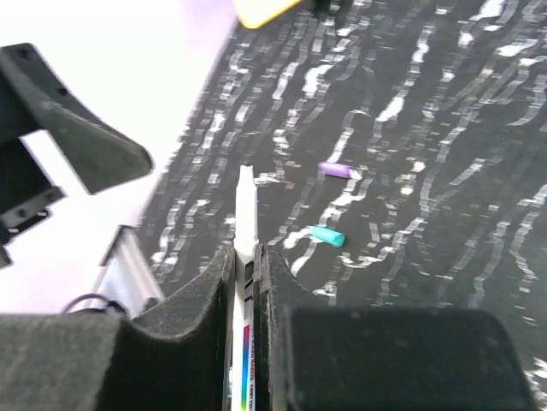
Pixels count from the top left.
**Question:** Seen from the camera, which is farther off, pixel [443, 254] or pixel [34, 66]?
a: pixel [443, 254]
b: pixel [34, 66]
**Answer:** a

**Question:** Compared to pixel [415, 146], how much farther from the lens is pixel [323, 49]?
a: 322 mm
b: 124 mm
c: 199 mm
**Answer:** b

**Question:** Could you tell me how far apart pixel [498, 275] and pixel [34, 66] really are?
a: 205 mm
b: 129 mm
c: 326 mm
d: 518 mm
**Answer:** c

**Question:** What's the spatial distance between pixel [385, 21] and pixel [546, 117]?
a: 600 mm
b: 1044 mm
c: 198 mm
d: 345 mm
**Answer:** c

**Question:** Looking at this photo, what's the depth of pixel [546, 117]?
a: 256 mm
b: 152 mm
**Answer:** a

**Question:** Pixel [498, 275] is how far from the camera?
a: 249 mm
b: 495 mm
c: 125 mm
d: 984 mm
**Answer:** a

